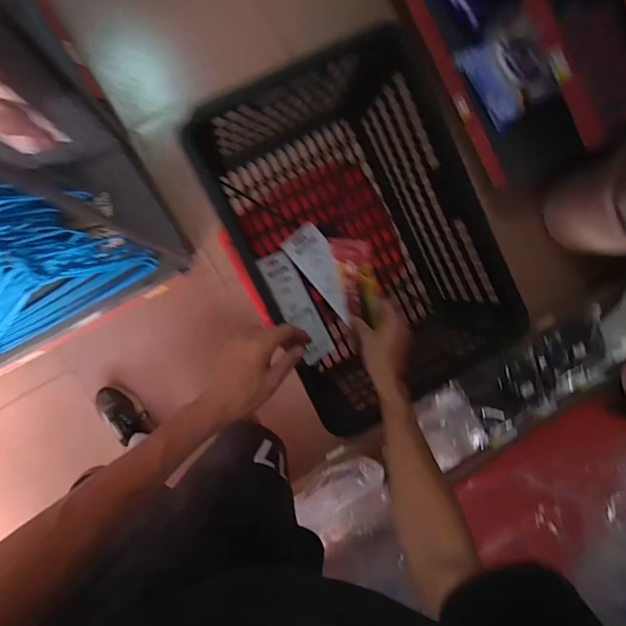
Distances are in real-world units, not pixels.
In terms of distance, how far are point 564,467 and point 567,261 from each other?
0.883 m

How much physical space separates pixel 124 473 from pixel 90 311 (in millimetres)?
905

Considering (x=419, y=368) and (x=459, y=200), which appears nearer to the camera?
(x=459, y=200)

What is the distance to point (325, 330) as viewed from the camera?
82.7 cm

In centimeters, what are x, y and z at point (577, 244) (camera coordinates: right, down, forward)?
(78.6, -20.4, 124.2)

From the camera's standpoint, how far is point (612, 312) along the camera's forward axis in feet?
4.280

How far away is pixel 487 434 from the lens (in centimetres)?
116.4

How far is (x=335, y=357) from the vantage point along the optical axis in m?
0.847

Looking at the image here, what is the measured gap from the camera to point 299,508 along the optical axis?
0.869 meters

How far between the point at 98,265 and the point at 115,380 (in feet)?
1.197

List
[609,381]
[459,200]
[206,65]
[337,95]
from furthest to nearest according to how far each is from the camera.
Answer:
1. [206,65]
2. [609,381]
3. [337,95]
4. [459,200]

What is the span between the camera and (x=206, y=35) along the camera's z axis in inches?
47.60

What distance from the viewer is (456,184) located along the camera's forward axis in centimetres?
62.3

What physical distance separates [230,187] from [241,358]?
1.510 ft

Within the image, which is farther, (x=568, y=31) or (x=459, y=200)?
(x=568, y=31)

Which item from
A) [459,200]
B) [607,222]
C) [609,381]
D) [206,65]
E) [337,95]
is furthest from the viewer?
[206,65]

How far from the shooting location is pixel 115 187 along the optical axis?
42.97 inches

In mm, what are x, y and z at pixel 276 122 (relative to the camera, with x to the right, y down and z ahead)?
(-59, -313, 687)

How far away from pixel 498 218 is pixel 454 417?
0.803m

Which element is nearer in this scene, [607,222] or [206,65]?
[607,222]

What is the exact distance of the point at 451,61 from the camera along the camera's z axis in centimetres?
121.3

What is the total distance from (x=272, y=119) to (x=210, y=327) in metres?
0.775

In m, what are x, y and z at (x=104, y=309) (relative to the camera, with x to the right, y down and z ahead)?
(-0.566, -0.011, 1.138)
